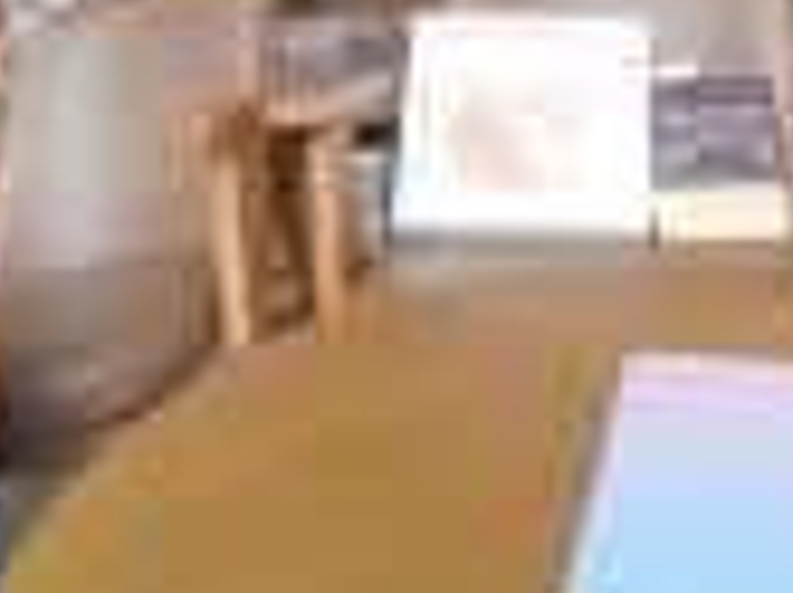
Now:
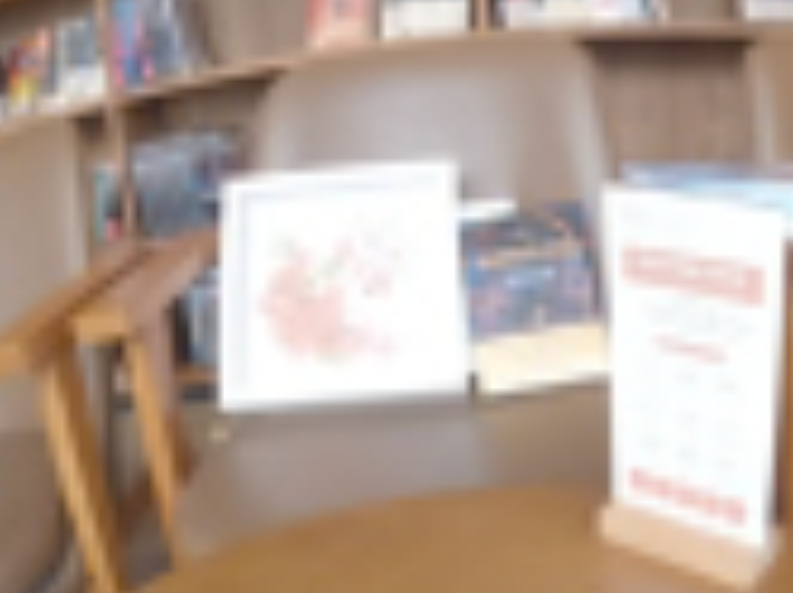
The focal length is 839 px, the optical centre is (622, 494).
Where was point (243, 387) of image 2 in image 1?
[420, 206]
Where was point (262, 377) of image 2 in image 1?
[439, 201]
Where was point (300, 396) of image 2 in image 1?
[478, 221]
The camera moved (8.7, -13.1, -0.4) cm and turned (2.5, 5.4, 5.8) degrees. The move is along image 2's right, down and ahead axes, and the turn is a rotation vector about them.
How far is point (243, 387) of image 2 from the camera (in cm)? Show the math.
Match in image 1: (420, 206)
Lens distortion: too large to triangulate
Depth ≈ 86.8 cm
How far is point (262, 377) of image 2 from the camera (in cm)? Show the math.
Match in image 1: (439, 201)
Lens distortion: too large to triangulate
Depth ≈ 87.4 cm
